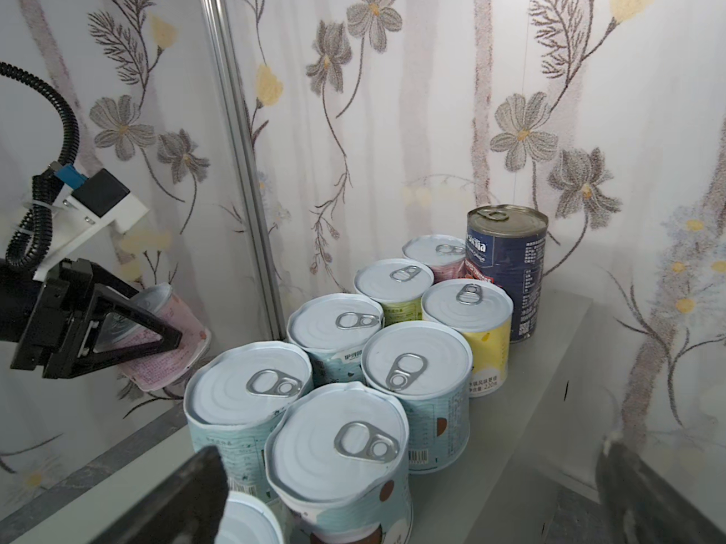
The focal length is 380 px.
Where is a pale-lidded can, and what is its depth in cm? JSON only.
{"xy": [468, 304], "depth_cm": 31.1}
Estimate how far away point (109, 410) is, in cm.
71.8
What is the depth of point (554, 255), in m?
0.553
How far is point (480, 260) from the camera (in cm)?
33.7
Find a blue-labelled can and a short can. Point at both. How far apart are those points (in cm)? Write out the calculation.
Blue-labelled can: pixel (505, 228), depth ≈ 32.8 cm
Short can: pixel (394, 281), depth ≈ 34.9 cm
Difference in the image plane ≈ 10.7 cm
Depth difference = 34.9 − 32.8 = 2.1 cm
Straight-line distance = √(difference in the image plane² + depth difference²) = √(10.7² + 2.1²) = 10.9 cm
